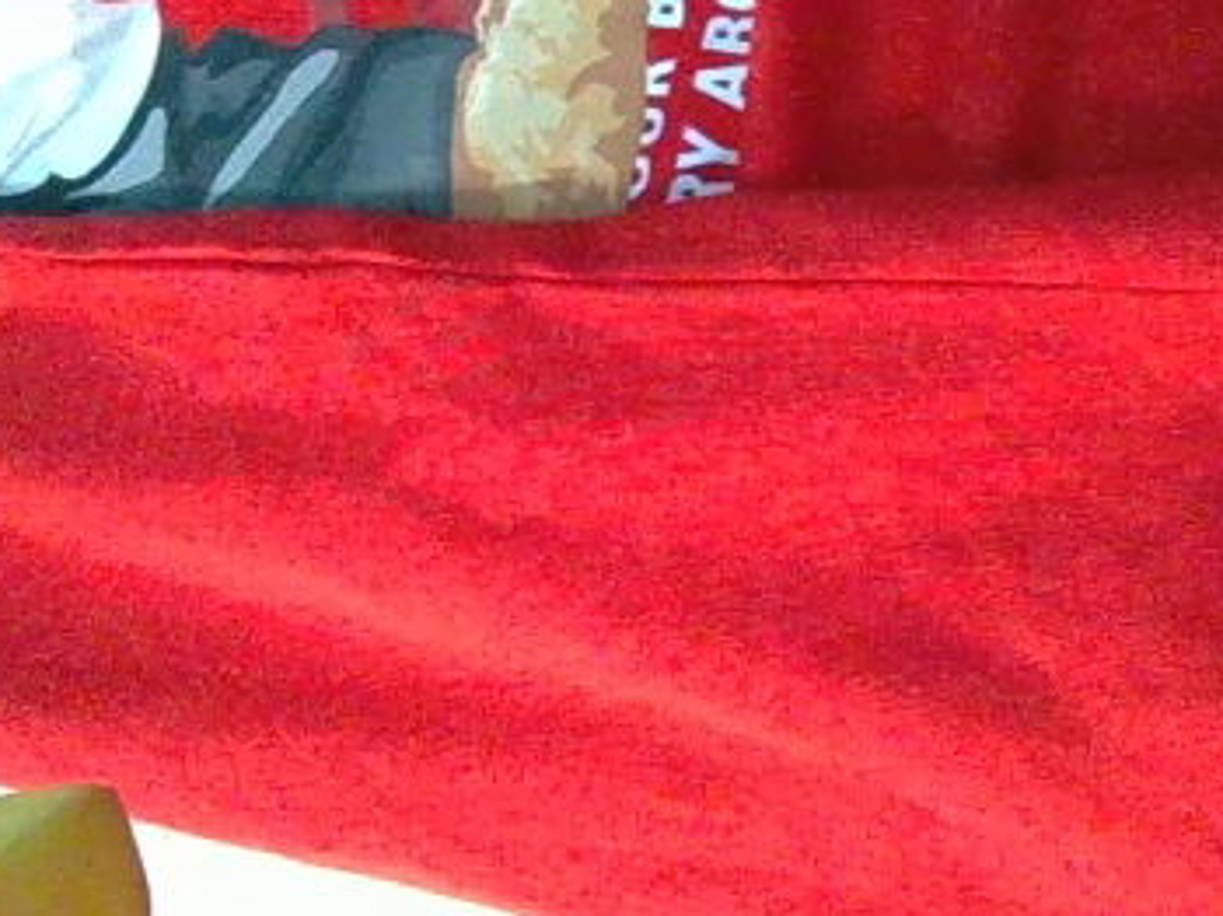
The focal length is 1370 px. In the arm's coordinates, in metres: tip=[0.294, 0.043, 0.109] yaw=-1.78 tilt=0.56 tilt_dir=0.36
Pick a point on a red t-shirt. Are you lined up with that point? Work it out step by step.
Red t-shirt: pixel (896, 550)
Where the gripper would land: (1027, 622)
Gap right in the image ≈ -0.017 m
Gap up in the image ≈ 0.009 m
Image right, in the arm's axes = (cos(yaw), sin(yaw)) = (cos(-1.78), sin(-1.78)) = (-0.208, -0.978)
Image up, in the arm's axes = (-sin(yaw), cos(yaw)) = (0.978, -0.208)
Move = gap right × image right + gap up × image up = -0.017 × (-0.208, -0.978) + 0.009 × (0.978, -0.208) = (0.012, 0.015) m
New position = tip + move = (0.294, 0.043) + (0.012, 0.015) = (0.306, 0.058) m
Length of the move = √(0.012² + 0.015²) = 0.019 m
Lined up (within 0.02 m)? 0.019 < 0.02, so yes
